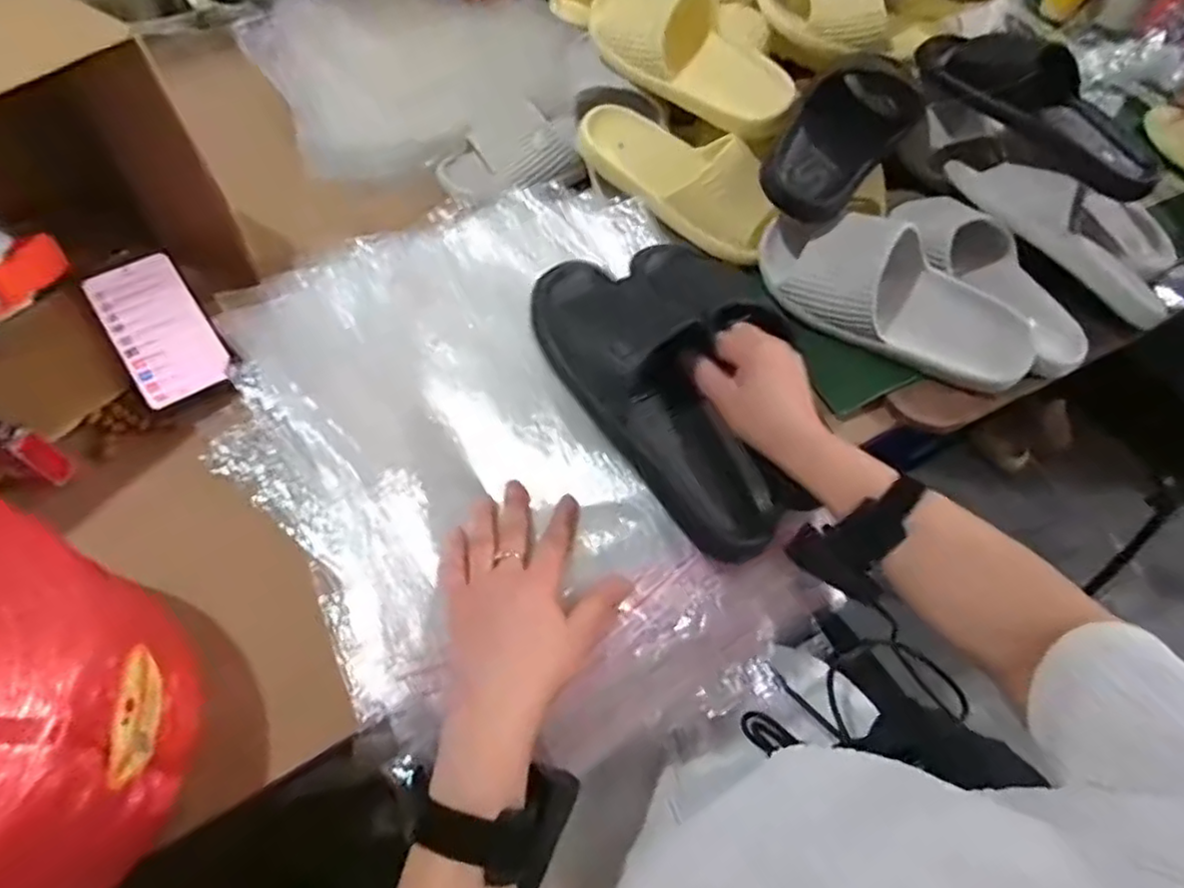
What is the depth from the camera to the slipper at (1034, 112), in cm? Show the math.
Edge pixels: (936, 37), (1152, 192)
True size across the view ~ 27.3 cm
Apparent size = sqrt((1152 - 936)**2 + (192 - 37)**2) = 266 px
Focal length ~ 660 px
Distance from the camera = focal length * true size / apparent size = 660 * 27.3 / 266 = 67.7 cm
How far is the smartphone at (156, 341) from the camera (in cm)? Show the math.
Edge pixels: (122, 262), (197, 395)
True size across the view ~ 13.6 cm
Apparent size = sqrt((197 - 122)**2 + (395 - 262)**2) = 153 px
Distance from the camera = focal length * true size / apparent size = 660 * 13.6 / 153 = 58.7 cm
